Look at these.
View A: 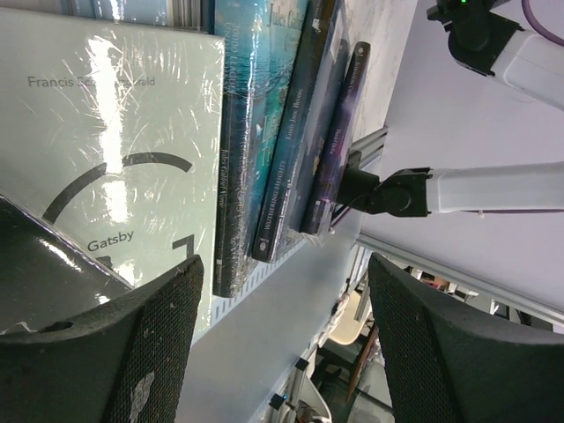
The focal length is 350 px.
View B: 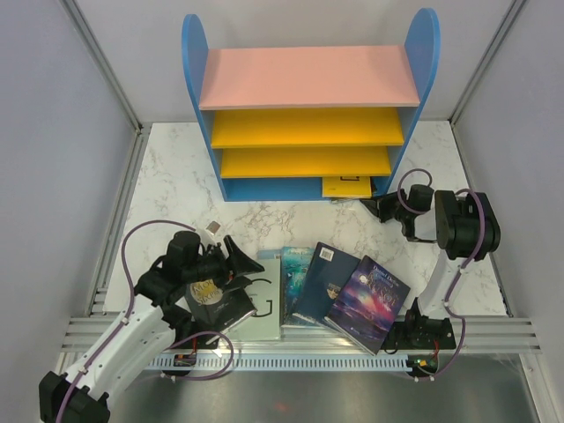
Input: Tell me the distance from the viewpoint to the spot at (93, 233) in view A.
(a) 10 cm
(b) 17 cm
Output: (b) 17 cm
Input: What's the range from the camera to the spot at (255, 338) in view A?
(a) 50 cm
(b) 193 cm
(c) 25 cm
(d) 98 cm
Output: (a) 50 cm
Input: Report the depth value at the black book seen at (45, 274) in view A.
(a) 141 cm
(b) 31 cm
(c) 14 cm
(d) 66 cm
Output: (c) 14 cm
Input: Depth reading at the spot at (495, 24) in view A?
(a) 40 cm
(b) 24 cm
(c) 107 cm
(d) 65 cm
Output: (a) 40 cm
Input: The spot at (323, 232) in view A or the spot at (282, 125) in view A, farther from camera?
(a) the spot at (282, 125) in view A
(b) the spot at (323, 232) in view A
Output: (b) the spot at (323, 232) in view A
